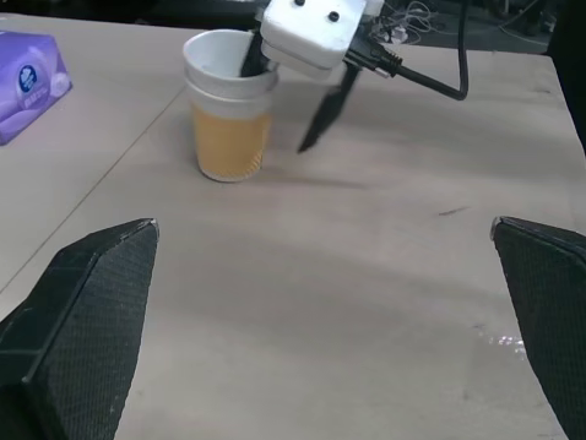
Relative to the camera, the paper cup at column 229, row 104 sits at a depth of 326 millimetres.
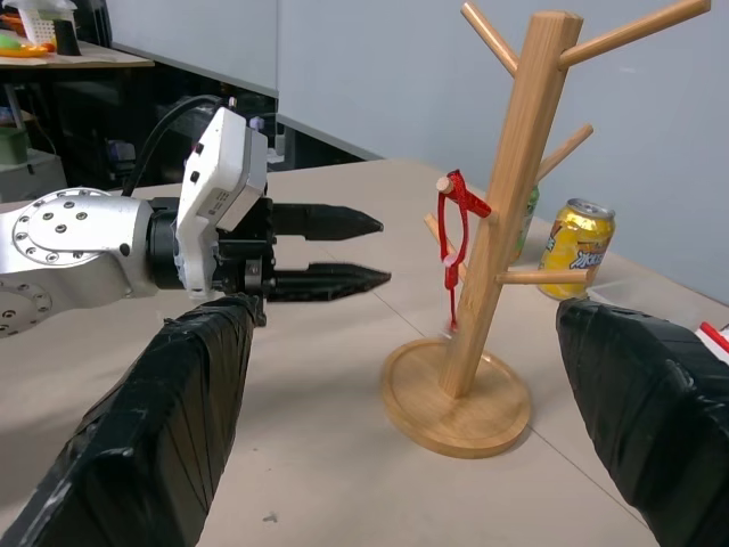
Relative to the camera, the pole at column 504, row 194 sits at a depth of 268 millimetres.
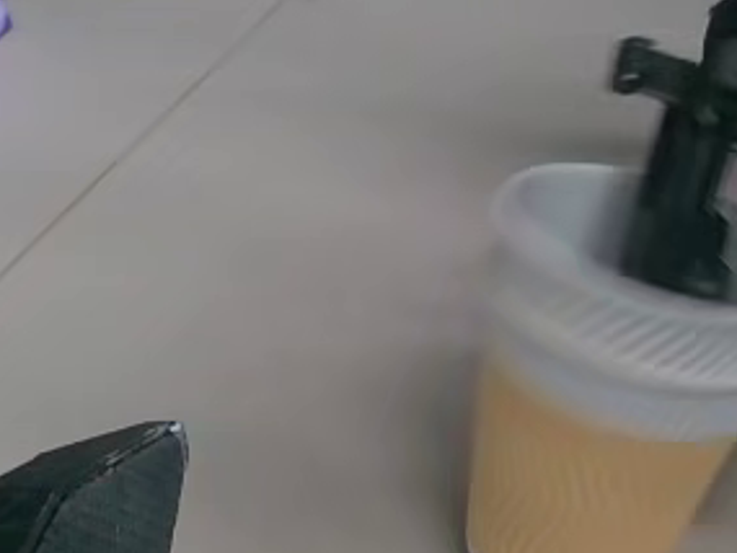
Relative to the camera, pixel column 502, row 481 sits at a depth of 234 millimetres.
